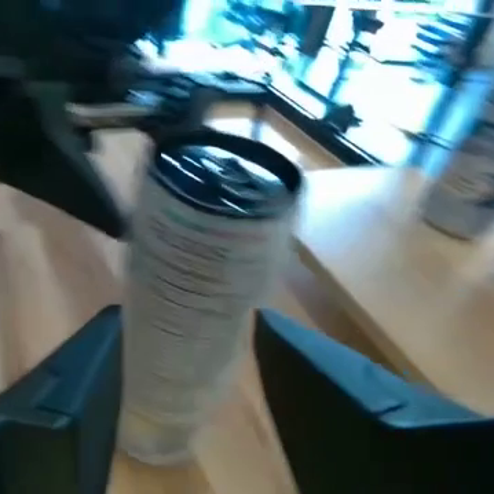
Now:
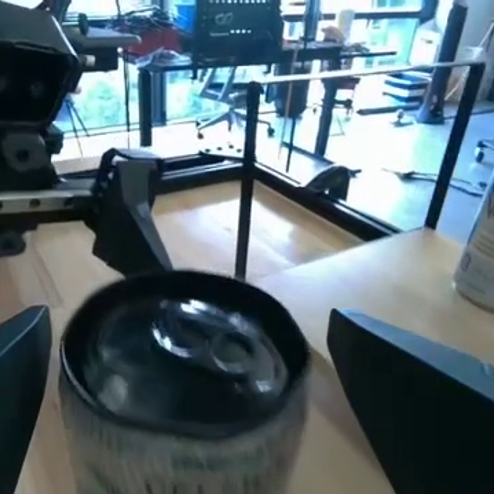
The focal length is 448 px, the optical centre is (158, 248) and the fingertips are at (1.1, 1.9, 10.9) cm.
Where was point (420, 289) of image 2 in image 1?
[391, 209]
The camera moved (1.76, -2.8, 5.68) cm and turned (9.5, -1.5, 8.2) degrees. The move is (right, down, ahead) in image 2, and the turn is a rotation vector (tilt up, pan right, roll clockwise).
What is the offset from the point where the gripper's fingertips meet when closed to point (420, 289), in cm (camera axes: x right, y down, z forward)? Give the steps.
Match in image 1: (391, 209)
Lens distortion: small
With the camera's turn undone = (391, 209) rotated by (-9.5, 1.5, -8.2) degrees = (402, 249)
Disparity in y = 249 - 289 = -40 px
Pixels from centre = 249 - 248 = 1 px
Depth = (focal length × move down - pixels from centre × move ahead) / disparity = (448 × (-2.8) - 1 × 5.68) / (-40) = (-1254.4 - 5.68) / (-40) = -1260.08 / (-40) = 31.5 cm
Right of the camera ≈ 18.6 cm
Down from the camera ≈ 2.9 cm
From the fingertips = (right, down, depth) - fingertips = (18.6, 2.9, 31.5) - (1.1, 1.9, 10.9) = (17.5, 1.0, 20.6) cm
Between the fingers? no
